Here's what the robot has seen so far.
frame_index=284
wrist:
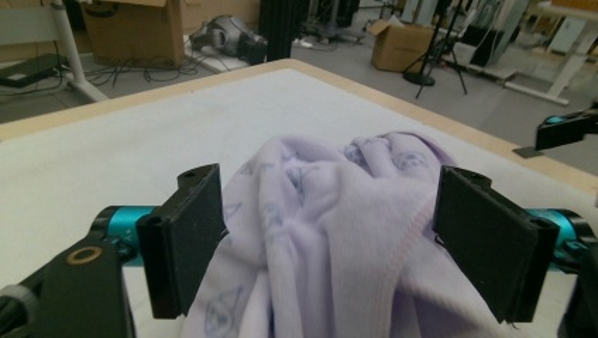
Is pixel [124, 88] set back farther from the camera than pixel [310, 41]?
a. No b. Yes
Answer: a
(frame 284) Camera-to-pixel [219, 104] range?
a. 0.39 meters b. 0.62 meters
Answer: a
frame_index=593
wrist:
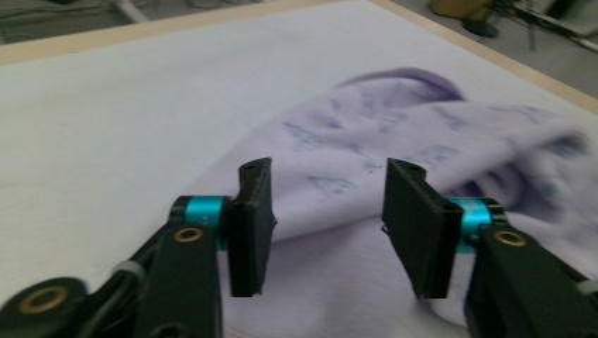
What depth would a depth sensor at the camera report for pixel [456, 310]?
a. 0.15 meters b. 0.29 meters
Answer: a
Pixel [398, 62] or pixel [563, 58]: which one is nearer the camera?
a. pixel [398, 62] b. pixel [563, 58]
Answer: a
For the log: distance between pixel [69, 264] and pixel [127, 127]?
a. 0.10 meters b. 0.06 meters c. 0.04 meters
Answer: a
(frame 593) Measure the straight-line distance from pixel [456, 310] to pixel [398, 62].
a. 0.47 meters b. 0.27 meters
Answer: b
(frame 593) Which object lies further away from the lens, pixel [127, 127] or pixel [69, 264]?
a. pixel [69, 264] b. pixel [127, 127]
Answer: b
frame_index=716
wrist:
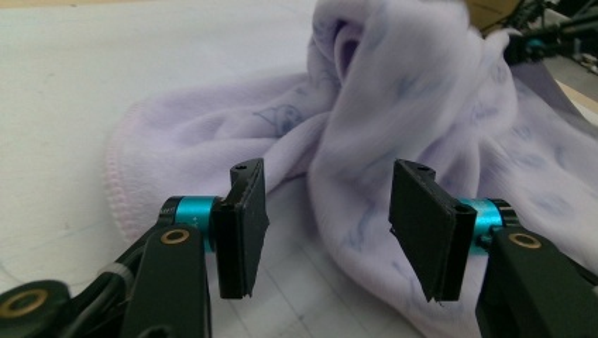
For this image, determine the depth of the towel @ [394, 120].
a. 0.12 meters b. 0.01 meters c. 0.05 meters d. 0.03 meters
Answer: a
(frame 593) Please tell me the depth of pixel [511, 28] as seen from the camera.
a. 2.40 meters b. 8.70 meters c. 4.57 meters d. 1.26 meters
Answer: a
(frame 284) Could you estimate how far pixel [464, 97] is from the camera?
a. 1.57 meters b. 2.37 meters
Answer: b
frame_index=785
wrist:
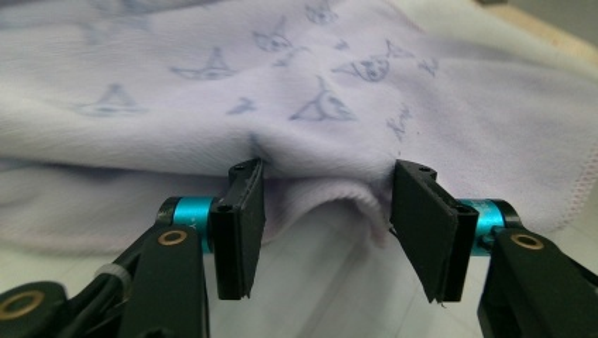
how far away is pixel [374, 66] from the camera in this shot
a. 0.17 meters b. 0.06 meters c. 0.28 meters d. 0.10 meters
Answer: a
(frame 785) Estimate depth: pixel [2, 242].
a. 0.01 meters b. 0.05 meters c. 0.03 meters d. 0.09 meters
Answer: d
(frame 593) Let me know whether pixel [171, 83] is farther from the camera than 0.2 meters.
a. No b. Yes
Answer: b
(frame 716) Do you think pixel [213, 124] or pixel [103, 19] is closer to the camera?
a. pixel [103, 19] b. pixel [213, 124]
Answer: b
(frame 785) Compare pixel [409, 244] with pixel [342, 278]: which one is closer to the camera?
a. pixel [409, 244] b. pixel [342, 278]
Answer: a
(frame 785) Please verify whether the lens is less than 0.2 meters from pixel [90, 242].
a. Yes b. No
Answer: a
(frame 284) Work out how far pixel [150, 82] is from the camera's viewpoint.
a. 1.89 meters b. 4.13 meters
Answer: a
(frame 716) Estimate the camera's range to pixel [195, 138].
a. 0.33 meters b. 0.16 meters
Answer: b
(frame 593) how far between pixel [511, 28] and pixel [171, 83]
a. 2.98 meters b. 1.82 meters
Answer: a
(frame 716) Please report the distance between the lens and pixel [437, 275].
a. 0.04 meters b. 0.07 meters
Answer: b
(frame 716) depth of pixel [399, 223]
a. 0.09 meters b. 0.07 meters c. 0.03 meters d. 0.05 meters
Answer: a
